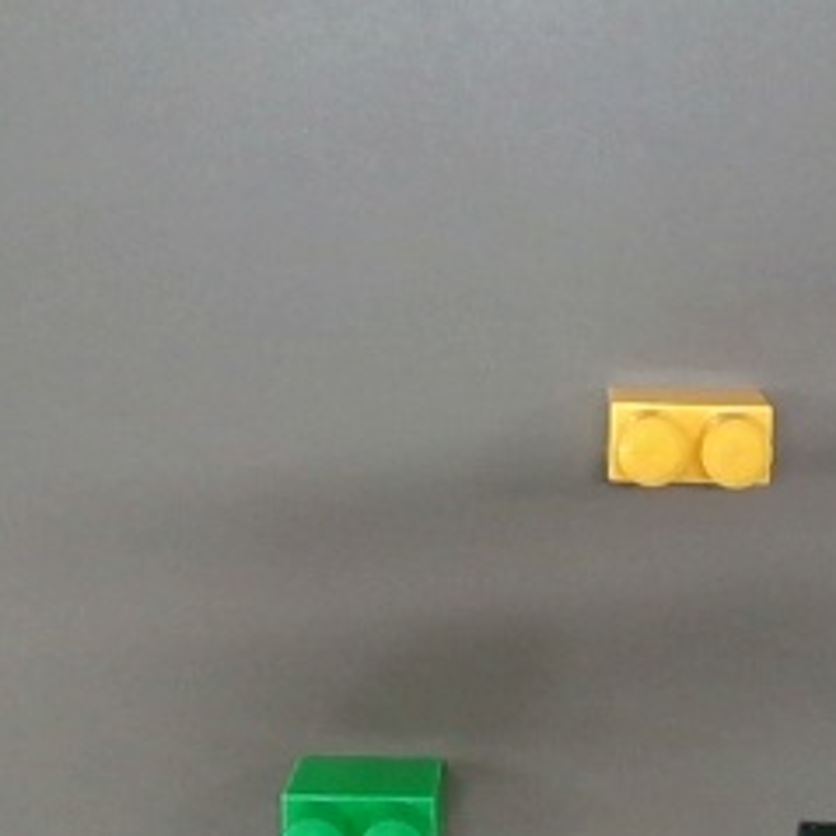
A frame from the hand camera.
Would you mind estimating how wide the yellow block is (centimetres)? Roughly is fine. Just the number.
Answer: 4
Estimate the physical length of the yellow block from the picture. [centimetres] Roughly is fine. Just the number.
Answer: 6
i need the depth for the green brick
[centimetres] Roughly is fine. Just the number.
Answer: 54
